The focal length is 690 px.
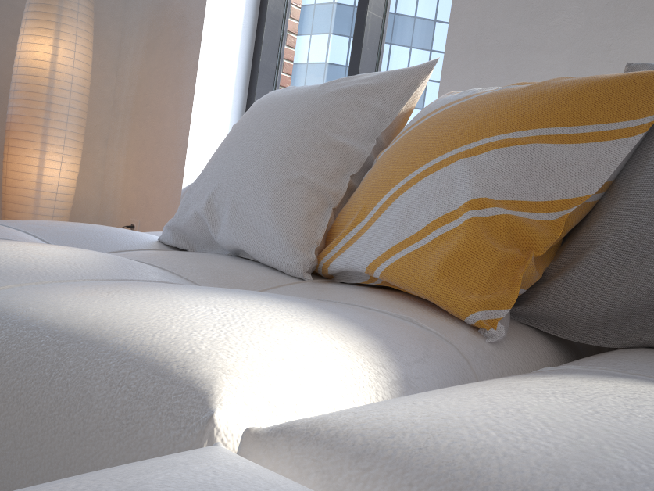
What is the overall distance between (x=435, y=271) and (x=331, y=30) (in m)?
2.67

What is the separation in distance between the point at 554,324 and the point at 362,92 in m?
0.57

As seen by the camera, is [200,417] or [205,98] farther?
[205,98]

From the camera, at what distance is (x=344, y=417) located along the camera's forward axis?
43 cm

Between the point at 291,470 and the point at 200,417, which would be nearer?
the point at 291,470

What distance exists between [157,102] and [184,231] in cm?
216

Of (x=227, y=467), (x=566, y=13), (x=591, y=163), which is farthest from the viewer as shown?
(x=566, y=13)

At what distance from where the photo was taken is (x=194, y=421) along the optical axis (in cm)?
45

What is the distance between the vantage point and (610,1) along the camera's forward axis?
209 centimetres

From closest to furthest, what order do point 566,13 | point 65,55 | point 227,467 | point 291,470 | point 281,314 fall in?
point 227,467
point 291,470
point 281,314
point 566,13
point 65,55

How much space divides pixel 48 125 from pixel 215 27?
2.94 feet

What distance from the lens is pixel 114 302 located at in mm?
655

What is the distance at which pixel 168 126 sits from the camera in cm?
334

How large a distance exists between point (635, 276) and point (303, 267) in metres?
0.50

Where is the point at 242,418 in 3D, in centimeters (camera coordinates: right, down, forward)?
(-6, 12, 47)

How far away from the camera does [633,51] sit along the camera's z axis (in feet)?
6.71

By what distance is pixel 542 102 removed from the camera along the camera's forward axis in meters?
1.01

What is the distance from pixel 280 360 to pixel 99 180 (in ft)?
11.0

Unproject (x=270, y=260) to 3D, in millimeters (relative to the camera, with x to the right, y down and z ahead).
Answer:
(-97, 26, 1187)

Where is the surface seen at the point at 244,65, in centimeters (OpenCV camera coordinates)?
(-41, -90, 346)

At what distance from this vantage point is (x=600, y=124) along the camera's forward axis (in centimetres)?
98

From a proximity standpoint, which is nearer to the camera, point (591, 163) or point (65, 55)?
point (591, 163)

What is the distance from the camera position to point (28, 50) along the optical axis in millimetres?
3088
